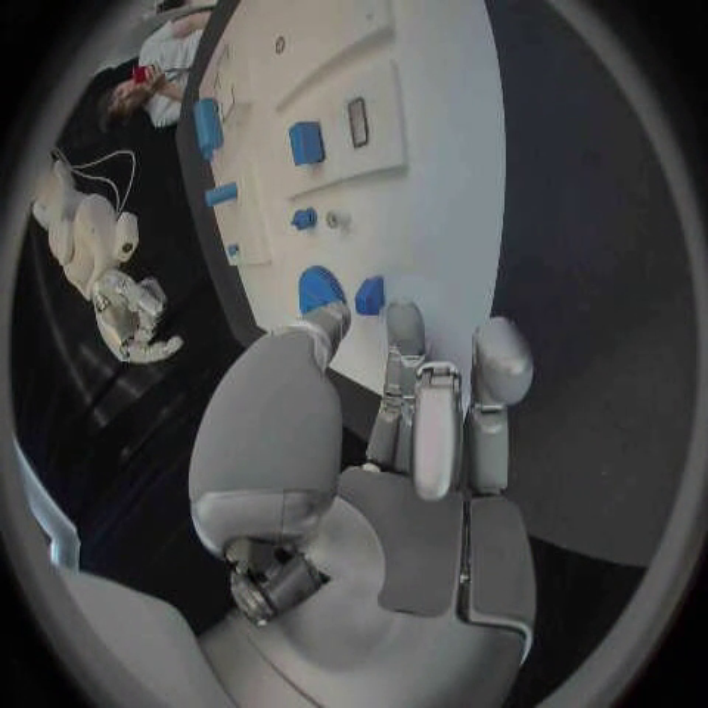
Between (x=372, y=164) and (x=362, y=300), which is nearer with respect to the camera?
(x=372, y=164)

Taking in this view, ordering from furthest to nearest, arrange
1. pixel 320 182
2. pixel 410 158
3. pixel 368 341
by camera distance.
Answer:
pixel 368 341 → pixel 320 182 → pixel 410 158

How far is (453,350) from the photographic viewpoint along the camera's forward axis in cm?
13.2

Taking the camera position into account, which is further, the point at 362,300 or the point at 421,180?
the point at 362,300

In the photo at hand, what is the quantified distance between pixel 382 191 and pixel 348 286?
7.3 cm

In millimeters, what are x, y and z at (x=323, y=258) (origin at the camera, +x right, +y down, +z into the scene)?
(-30, -68, 171)

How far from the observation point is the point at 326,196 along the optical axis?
136 mm

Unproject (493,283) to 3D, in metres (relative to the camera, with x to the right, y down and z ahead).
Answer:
(0.076, -0.031, 0.094)

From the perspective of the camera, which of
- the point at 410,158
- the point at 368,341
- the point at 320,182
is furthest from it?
the point at 368,341

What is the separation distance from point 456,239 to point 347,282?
0.095 m

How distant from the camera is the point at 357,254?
146 millimetres

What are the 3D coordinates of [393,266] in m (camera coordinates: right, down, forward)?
(0.025, -0.048, 0.132)

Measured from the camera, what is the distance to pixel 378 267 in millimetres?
141

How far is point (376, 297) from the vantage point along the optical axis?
0.460 feet

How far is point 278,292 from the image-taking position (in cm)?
25.6

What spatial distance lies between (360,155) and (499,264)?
95mm

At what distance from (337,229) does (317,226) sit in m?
0.022

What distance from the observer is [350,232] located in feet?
0.458

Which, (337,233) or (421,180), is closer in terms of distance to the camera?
(421,180)

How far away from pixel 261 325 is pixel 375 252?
0.296 meters

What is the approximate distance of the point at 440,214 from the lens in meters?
0.095

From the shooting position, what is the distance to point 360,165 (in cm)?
10.1

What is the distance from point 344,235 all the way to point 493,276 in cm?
10.7
